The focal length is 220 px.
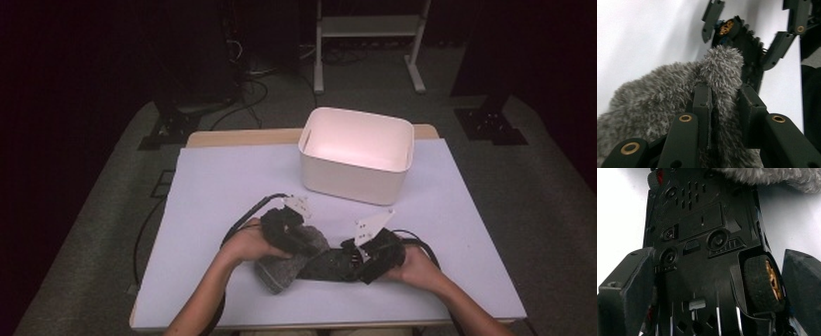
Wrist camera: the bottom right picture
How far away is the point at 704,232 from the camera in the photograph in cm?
9.5

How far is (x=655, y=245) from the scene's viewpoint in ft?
0.353

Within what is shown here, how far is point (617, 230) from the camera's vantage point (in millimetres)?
152

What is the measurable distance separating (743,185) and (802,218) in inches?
3.19

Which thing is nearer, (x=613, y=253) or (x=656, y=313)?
(x=656, y=313)

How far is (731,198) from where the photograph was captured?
96 mm

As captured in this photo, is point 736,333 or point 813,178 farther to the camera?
point 813,178

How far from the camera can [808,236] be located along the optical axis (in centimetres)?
15.2

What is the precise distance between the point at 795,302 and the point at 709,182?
67 mm

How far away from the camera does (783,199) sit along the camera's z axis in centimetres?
16.5

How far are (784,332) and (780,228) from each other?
9.3 centimetres

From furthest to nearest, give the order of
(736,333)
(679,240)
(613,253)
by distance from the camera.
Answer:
(613,253) > (679,240) > (736,333)

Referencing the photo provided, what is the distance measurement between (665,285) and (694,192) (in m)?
0.050

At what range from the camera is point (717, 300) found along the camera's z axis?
0.080m

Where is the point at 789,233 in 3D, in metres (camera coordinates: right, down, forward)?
(0.055, -0.013, 0.152)

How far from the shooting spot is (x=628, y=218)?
0.156m

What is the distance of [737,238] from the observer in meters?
0.086

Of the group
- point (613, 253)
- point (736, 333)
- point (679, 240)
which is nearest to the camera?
point (736, 333)

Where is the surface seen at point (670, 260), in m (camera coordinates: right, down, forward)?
(-0.018, 0.004, 0.098)

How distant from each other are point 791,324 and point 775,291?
0.50 inches

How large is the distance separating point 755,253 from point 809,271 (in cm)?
1.9

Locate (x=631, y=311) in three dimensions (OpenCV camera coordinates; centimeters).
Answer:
(-2.5, 1.9, 6.7)

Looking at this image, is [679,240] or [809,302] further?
[679,240]
